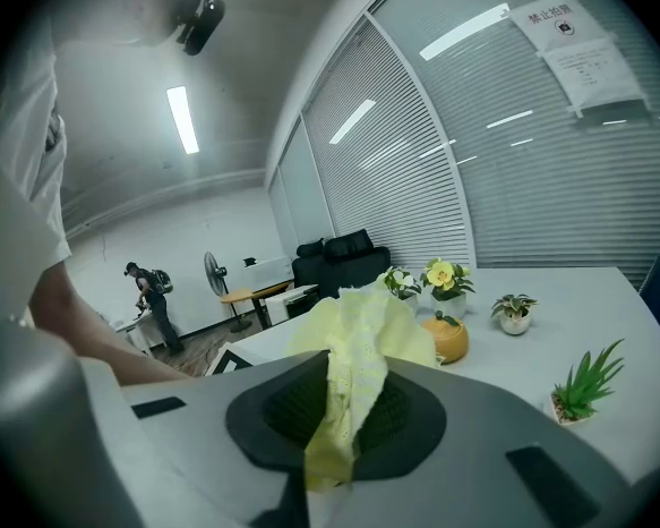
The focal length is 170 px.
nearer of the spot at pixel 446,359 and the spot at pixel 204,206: the spot at pixel 446,359
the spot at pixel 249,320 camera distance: 2.85 m
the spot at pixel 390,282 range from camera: 0.41 m
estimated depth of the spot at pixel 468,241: 0.61 m
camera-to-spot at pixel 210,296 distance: 2.88 m
